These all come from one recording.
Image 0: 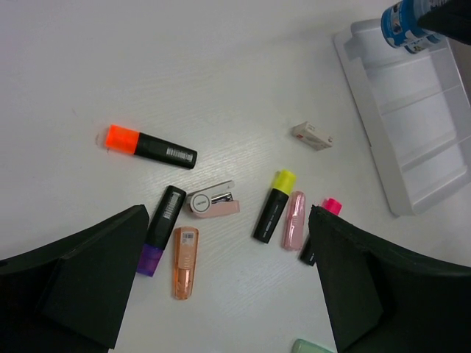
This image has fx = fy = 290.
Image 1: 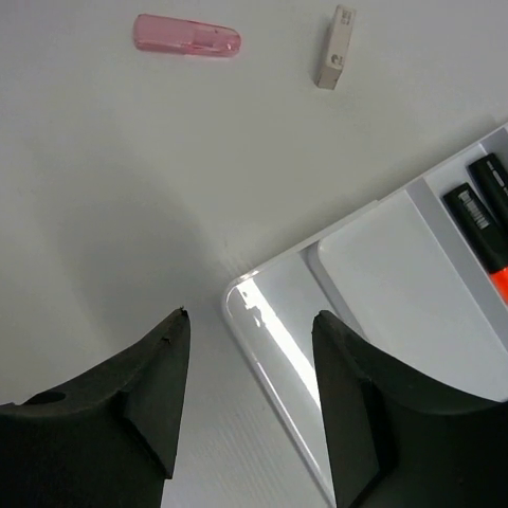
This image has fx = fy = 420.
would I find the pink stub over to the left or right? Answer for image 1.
left
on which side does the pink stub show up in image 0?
right
